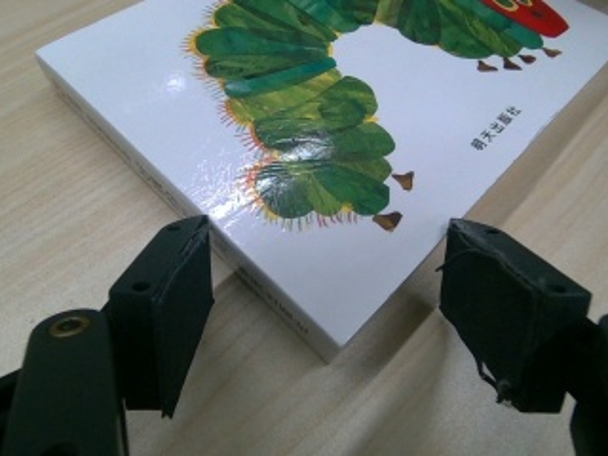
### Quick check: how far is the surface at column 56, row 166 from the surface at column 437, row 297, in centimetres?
11.7

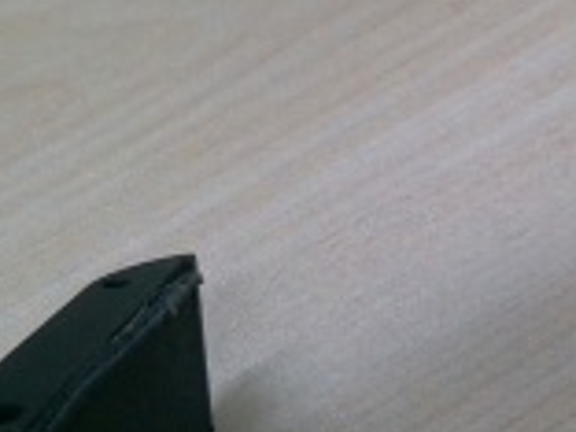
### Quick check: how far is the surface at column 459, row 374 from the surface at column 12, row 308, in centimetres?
6.2

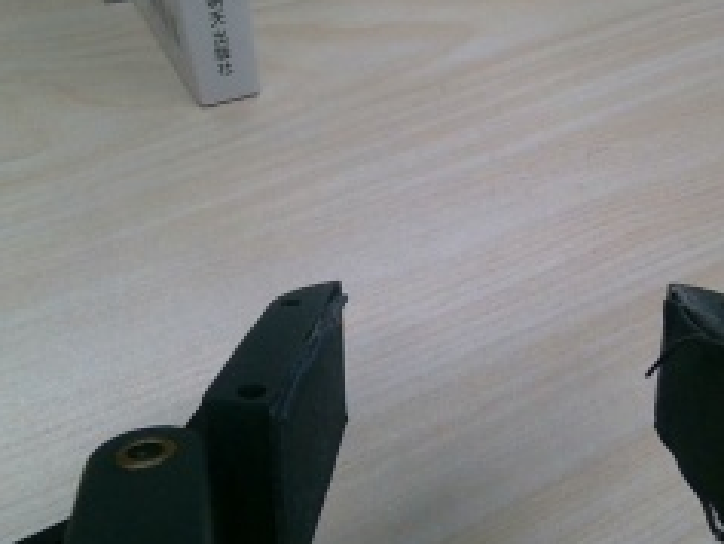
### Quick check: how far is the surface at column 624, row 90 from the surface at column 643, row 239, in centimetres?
5.9

